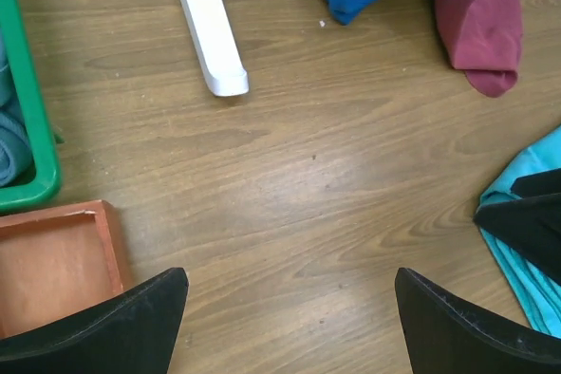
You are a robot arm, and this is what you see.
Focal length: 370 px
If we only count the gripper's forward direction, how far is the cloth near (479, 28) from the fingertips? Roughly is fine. 14 inches
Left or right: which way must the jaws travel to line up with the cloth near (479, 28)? right
